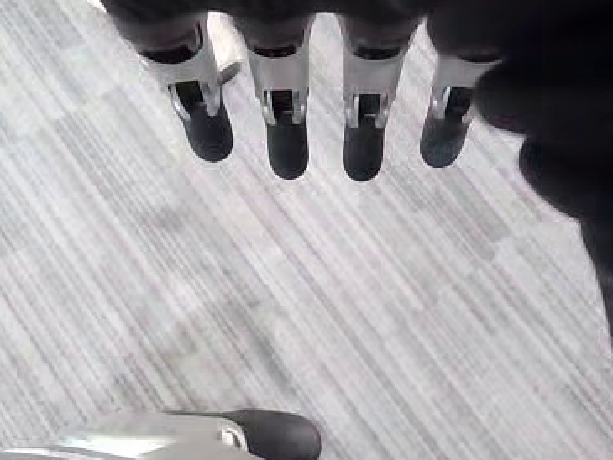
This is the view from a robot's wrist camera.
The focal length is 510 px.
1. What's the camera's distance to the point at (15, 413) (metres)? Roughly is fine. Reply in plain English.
The point at (15, 413) is at a depth of 0.55m.
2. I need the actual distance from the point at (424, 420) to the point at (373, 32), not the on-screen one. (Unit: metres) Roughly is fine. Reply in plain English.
The point at (373, 32) lies at a distance from the point at (424, 420) of about 0.51m.
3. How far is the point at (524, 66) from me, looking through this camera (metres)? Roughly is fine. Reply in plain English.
The camera is separated from the point at (524, 66) by 0.06m.
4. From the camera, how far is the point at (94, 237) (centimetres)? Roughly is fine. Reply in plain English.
The point at (94, 237) appears at a camera distance of 61cm.
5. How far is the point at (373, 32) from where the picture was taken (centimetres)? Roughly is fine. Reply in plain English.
The distance from the camera to the point at (373, 32) is 11cm.
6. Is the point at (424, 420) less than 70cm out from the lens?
Yes
